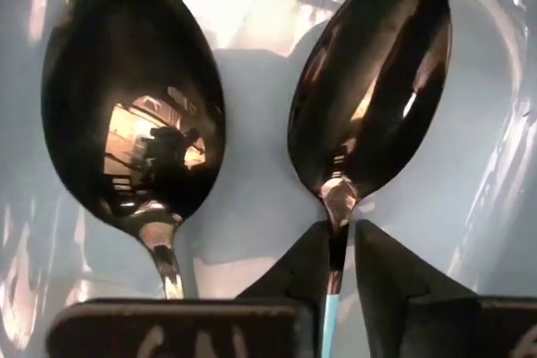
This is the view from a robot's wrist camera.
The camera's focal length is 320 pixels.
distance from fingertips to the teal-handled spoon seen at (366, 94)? 4.7cm
